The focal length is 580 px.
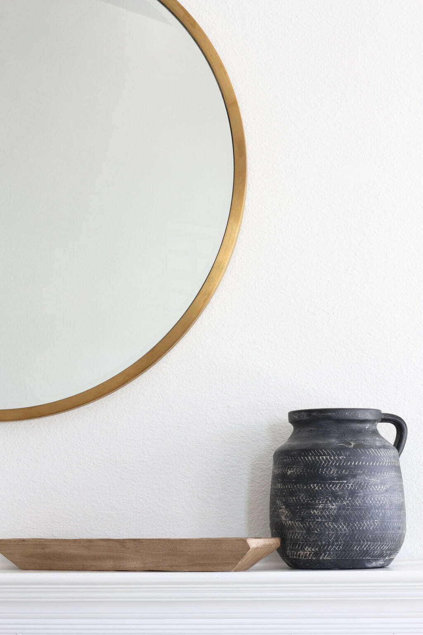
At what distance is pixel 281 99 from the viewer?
3.83 ft

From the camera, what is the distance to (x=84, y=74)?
1162 millimetres

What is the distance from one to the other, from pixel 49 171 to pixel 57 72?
206mm

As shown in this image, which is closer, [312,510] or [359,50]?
[312,510]

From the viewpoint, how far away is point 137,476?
3.45ft

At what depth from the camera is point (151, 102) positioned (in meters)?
1.15

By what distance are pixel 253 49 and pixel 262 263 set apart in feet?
1.46

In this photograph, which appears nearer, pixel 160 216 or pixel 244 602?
pixel 244 602

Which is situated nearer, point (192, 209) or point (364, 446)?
point (364, 446)

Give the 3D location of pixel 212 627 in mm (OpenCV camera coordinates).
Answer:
(1, 429, 808)

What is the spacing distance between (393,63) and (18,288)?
87cm

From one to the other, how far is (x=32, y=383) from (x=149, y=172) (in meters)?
0.46

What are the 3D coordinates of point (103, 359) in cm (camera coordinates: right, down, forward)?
(-20, 8, 108)

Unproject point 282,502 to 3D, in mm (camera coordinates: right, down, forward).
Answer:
(110, 288, 908)

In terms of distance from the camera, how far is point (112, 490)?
105 cm

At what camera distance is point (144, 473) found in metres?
1.05

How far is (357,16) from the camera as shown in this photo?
119 cm

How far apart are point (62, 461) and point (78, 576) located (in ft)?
0.97

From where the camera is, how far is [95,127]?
1.15 meters

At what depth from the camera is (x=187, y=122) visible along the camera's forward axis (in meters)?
1.14

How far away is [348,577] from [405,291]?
0.54 m
